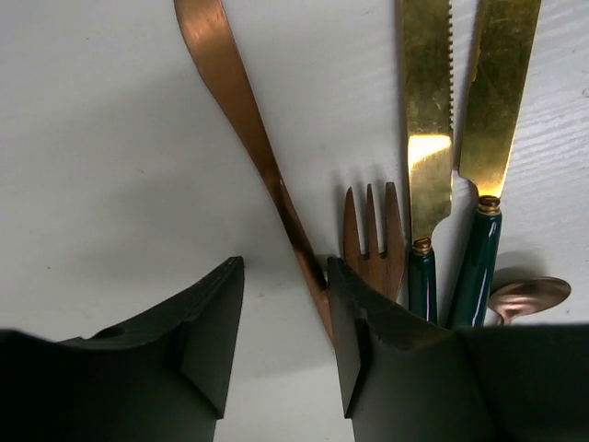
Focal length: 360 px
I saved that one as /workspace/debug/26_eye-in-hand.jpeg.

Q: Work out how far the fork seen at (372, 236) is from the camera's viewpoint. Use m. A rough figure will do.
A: The camera is 0.14 m from the fork seen at (372, 236).
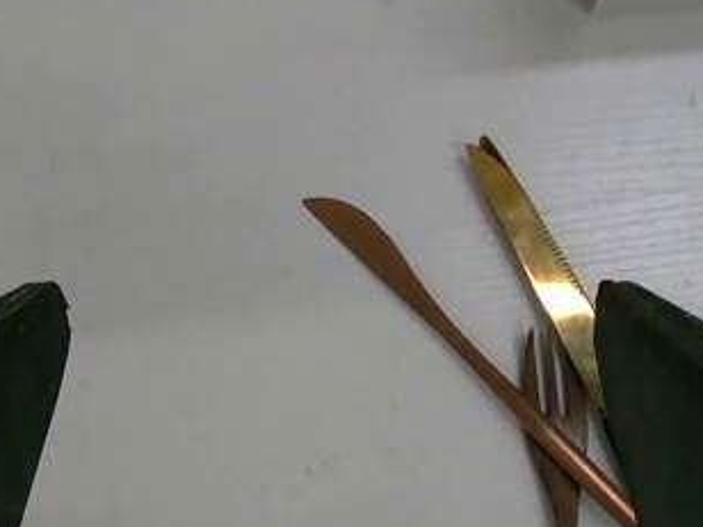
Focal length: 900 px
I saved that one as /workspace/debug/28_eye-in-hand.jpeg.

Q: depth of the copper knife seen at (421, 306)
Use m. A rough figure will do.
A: Around 0.35 m.
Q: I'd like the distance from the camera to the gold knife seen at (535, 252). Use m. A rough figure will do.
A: The camera is 0.35 m from the gold knife seen at (535, 252).
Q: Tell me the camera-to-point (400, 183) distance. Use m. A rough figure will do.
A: Approximately 0.36 m.
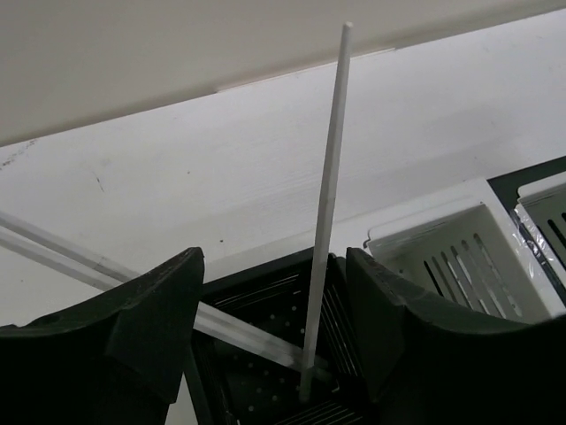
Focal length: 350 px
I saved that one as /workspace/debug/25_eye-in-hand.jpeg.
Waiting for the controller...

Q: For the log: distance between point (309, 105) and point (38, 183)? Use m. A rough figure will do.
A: They're about 0.27 m apart.
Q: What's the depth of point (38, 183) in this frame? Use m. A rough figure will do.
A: Looks like 0.31 m.
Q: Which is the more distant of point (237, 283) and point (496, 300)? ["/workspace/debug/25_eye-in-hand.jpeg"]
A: Point (496, 300) is further away.
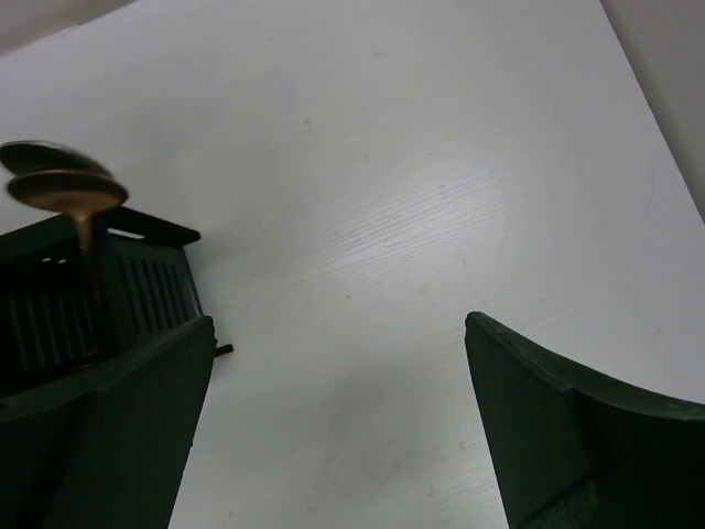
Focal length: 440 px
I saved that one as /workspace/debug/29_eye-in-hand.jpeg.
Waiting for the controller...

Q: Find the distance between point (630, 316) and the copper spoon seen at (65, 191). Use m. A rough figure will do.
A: Straight line: 0.39 m.
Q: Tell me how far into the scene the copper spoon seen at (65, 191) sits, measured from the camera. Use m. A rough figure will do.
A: It's 0.19 m away.
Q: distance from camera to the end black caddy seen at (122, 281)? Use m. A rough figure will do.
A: Around 0.25 m.
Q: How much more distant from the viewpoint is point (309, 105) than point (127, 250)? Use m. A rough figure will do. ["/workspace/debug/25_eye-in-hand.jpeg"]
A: 0.08 m.
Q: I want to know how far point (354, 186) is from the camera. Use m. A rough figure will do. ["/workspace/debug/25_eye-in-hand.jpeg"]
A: 0.34 m, roughly.
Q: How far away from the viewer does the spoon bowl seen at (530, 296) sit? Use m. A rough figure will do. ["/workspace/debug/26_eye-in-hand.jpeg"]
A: Its depth is about 0.15 m.
